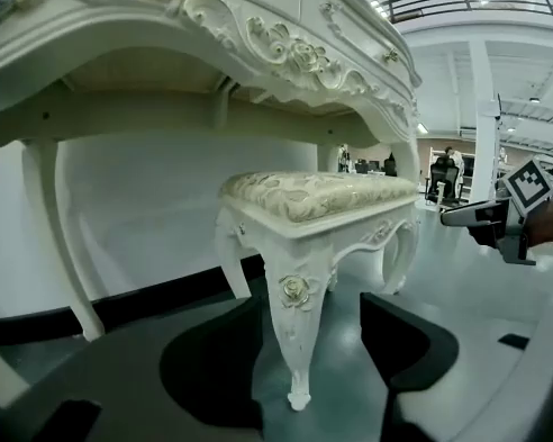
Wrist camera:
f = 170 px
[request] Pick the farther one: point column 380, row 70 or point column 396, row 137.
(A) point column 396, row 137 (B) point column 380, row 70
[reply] (A) point column 396, row 137
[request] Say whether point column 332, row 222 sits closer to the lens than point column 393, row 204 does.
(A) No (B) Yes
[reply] (B) Yes
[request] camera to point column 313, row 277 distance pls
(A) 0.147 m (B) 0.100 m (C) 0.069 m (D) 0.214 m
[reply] (A) 0.147 m
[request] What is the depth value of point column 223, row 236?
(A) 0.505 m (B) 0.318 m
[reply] (B) 0.318 m
